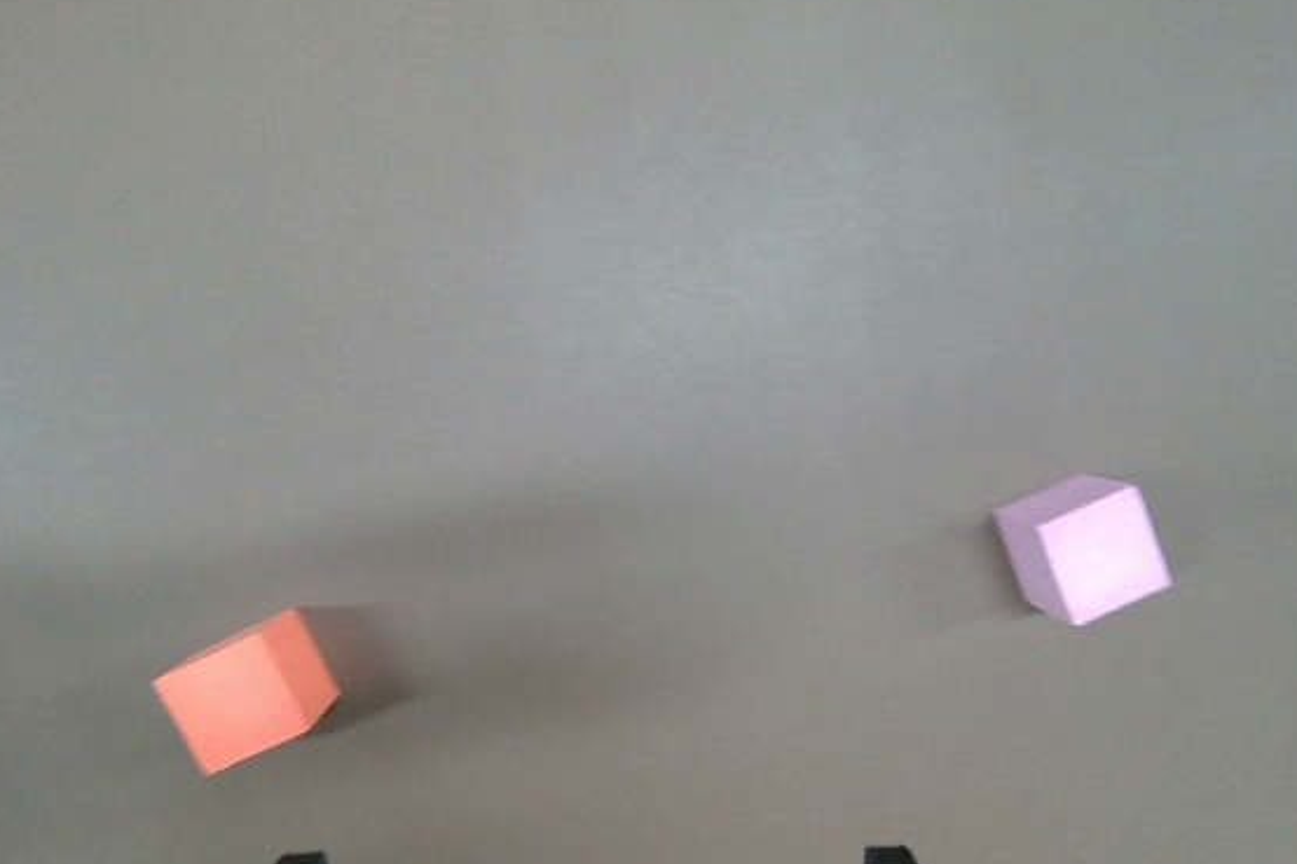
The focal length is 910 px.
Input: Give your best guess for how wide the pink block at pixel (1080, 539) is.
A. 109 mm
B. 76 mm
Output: B.
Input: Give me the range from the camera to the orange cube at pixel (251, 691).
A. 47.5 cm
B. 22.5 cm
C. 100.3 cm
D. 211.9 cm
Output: A.
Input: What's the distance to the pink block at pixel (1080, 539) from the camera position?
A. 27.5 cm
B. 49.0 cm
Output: B.
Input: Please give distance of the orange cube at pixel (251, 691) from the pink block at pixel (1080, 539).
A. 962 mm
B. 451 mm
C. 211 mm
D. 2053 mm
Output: B.
